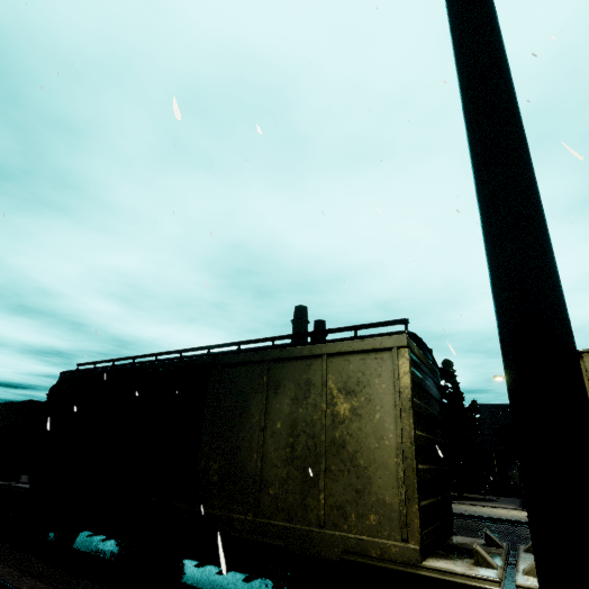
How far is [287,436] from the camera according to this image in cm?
658

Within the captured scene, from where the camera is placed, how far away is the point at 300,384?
22.6 feet

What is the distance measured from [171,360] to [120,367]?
6.21 feet

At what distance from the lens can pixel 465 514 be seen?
2154 cm

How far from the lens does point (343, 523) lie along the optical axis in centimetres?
550

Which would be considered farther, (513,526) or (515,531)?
(513,526)

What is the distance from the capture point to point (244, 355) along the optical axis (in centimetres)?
779

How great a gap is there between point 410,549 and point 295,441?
2448mm

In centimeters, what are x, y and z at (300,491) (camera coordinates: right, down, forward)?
(10, 348, 604)

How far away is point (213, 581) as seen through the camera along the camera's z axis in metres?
7.76

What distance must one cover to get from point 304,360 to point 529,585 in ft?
14.8

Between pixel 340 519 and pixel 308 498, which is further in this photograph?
pixel 308 498

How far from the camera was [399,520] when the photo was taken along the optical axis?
5130 mm

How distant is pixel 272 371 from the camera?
733 centimetres

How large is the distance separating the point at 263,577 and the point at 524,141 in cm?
1006

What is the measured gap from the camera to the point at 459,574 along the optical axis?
15.0 feet

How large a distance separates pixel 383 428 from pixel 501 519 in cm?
2150

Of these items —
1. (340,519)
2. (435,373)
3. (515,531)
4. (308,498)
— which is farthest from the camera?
(515,531)

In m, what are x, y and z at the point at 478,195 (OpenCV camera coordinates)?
(0.65, -0.34, 1.32)

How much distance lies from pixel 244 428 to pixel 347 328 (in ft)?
9.59

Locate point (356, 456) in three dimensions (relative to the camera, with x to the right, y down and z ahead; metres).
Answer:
(1.03, 2.73, 5.80)

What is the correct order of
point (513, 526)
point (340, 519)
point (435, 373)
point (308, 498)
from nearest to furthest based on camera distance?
point (340, 519)
point (308, 498)
point (435, 373)
point (513, 526)

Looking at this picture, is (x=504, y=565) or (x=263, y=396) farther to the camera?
(x=263, y=396)
